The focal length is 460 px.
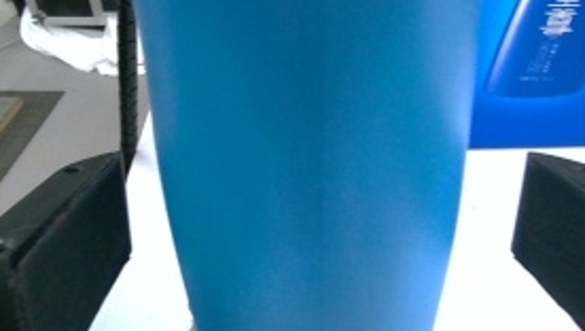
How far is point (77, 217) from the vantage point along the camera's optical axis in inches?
2.98

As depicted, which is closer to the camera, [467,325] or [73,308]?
[73,308]

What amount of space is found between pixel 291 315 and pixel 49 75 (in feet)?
6.531

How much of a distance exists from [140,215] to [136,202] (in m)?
0.012

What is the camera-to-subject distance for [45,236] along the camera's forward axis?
6.7cm

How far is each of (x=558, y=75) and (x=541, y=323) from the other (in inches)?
6.22

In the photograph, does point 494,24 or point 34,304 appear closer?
point 34,304

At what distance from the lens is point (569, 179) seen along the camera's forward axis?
3.34 inches

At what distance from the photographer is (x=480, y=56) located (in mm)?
286

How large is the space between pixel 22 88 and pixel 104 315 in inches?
70.53

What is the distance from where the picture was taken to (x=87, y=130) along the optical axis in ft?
4.897

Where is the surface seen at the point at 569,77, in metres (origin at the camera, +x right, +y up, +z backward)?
(0.177, 0.056, -0.296)

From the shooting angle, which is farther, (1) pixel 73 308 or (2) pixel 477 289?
(2) pixel 477 289

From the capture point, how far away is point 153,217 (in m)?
0.273

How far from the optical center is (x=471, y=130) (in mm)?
319

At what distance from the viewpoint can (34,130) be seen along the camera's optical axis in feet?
4.885

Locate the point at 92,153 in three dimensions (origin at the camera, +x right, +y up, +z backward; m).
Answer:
(-0.621, 0.036, -1.403)

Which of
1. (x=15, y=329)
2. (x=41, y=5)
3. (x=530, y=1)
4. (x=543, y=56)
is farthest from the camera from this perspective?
(x=41, y=5)

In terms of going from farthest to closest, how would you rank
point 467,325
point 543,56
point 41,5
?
point 41,5, point 543,56, point 467,325

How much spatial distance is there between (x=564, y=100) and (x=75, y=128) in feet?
4.937

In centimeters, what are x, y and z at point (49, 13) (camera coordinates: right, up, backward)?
(-105.5, 65.9, -193.4)

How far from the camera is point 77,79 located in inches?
68.99

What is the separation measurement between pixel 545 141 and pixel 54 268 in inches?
13.31
